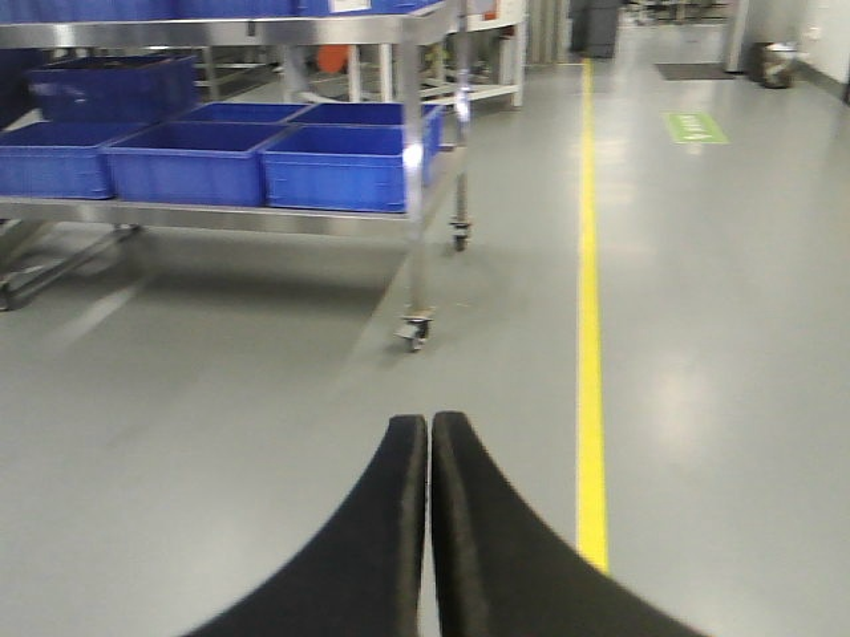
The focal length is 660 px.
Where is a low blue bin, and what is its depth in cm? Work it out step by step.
Pixel: (219, 112)
Edge pixels: (189, 111), (298, 113)
Span in pixels = √((298 - 189)² + (113 - 111)²) = 109 px
Real span ≈ 39.9 cm
Distance = focal length × real span / span in pixels = 660 × 39.9 / 109 = 241.6 cm
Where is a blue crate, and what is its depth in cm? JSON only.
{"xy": [178, 162], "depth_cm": 193.1}
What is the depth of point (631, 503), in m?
1.220
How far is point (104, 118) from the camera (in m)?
2.323
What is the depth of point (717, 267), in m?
2.372
